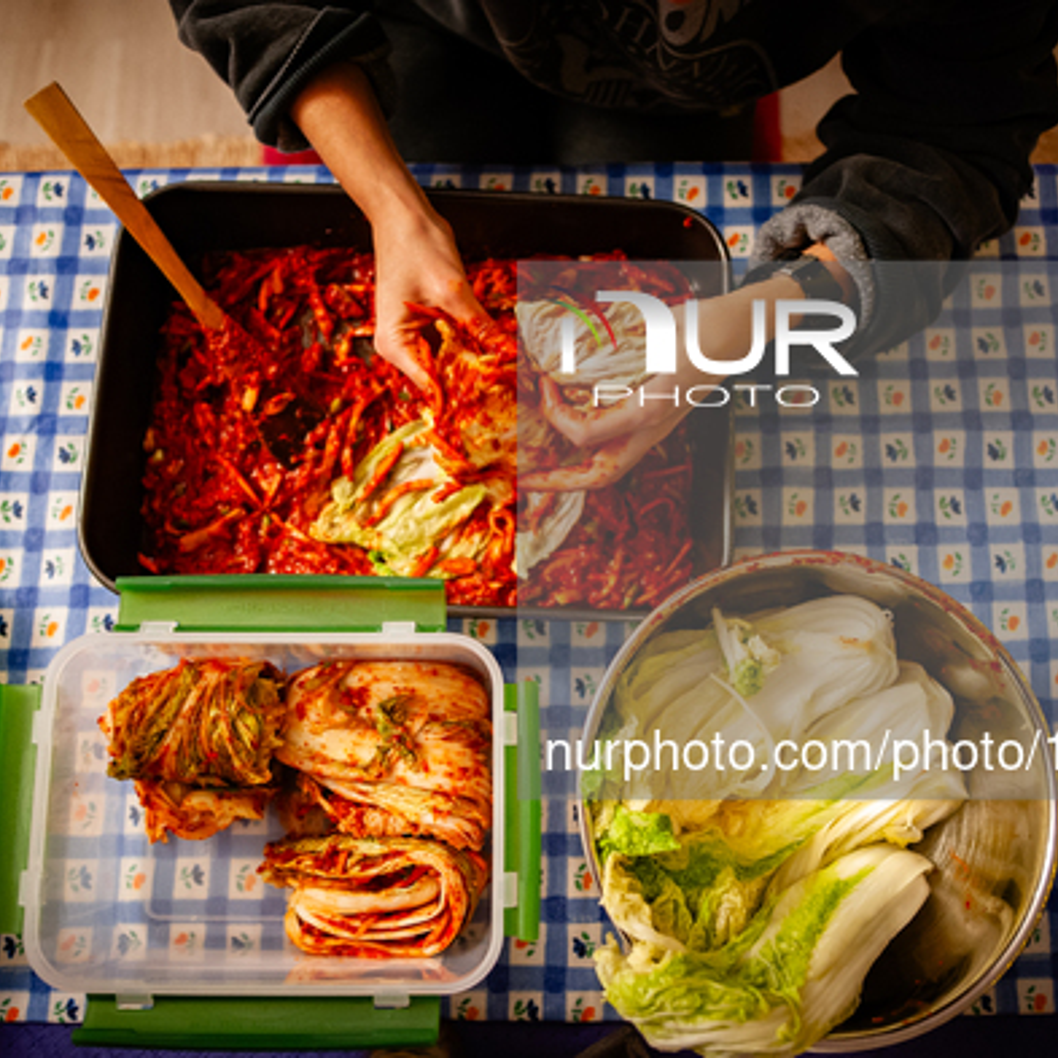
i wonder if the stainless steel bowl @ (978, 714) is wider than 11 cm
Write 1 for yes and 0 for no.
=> 1
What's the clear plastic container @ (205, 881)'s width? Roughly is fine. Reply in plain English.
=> The clear plastic container @ (205, 881) has a width of 30 cm.
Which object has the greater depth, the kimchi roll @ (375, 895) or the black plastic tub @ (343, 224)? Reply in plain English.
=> Between the black plastic tub @ (343, 224) and the kimchi roll @ (375, 895), the one that lies farther from the camera is the black plastic tub.
